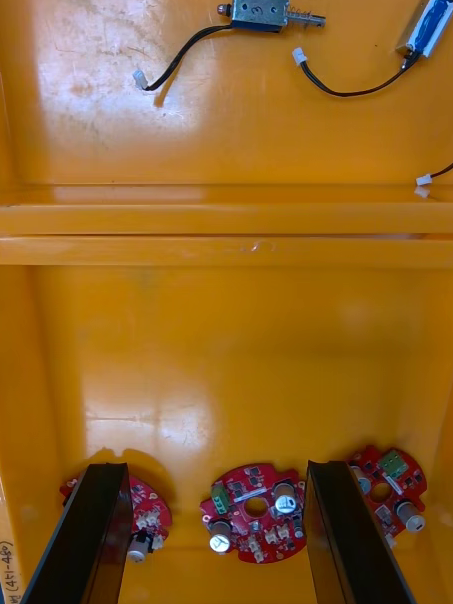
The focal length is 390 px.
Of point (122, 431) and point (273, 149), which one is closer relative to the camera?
point (273, 149)

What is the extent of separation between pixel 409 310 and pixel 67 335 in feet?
0.784

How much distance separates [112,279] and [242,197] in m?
0.106

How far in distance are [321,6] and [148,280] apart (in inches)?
7.46

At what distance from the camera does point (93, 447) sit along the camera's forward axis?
1.015 ft

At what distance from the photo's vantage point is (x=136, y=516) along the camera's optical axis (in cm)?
31.5

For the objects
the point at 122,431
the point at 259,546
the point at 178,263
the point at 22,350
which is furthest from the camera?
the point at 259,546

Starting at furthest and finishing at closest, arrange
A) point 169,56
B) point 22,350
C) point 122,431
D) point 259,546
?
point 259,546, point 122,431, point 22,350, point 169,56

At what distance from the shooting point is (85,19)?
0.212 meters

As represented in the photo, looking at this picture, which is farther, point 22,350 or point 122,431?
point 122,431

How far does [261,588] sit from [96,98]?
385mm

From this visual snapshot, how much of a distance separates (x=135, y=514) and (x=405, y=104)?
0.348 m

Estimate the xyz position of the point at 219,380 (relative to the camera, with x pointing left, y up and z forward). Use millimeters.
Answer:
(5, -57, 289)

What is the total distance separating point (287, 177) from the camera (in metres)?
0.242

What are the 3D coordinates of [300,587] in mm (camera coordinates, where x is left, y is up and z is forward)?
(-61, -235, 329)

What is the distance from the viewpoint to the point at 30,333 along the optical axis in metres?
0.264

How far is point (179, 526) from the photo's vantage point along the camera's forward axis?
33.7cm

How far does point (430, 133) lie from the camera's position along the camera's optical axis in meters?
0.234

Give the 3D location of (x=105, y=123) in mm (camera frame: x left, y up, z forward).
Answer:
(73, 108, 231)

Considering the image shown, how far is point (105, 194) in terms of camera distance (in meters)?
0.226

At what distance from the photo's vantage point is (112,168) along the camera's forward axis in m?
0.240

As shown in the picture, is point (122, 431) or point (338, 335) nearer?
point (338, 335)

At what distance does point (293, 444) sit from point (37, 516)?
0.199 metres
